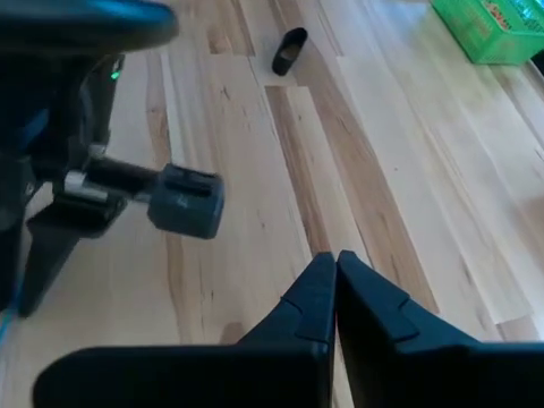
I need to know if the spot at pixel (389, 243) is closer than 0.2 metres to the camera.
no
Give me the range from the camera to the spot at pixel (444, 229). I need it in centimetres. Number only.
30.3
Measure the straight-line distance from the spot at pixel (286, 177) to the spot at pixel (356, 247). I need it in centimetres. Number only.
7.8
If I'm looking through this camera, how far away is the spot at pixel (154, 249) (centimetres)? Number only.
24.3
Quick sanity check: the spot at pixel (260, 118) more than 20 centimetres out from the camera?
yes
